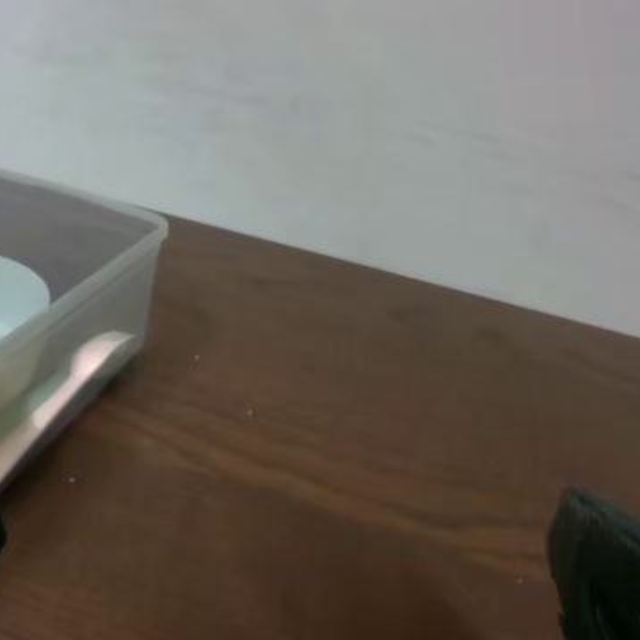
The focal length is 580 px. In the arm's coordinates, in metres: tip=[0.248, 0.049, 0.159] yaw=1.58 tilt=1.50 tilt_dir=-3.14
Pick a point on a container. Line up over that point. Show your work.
Container: at (116, 267)
Spot straight below the gripper: below the picture
Offset right in the picture ≈ -0.076 m
Offset up in the picture ≈ 0.212 m
Picture right, in the arm's axes = (cos(yaw), sin(yaw)) = (cos(1.58), sin(1.58)) = (-0.009, 1.000)
Picture up, in the arm's axes = (-sin(yaw), cos(yaw)) = (-1.000, -0.009)
Move = offset right × picture right + offset up × picture up = -0.076 × (-0.009, 1.000) + 0.212 × (-1.000, -0.009) = (-0.211, -0.078) m
Goal = tip + move = (0.248, 0.049) + (-0.211, -0.078) = (0.037, -0.029) m
Length of the move = √((-0.211)² + (-0.078)²) = 0.225 m
Lined up to begin with (within 0.02 m)? 0.225 ≥ 0.02, so no
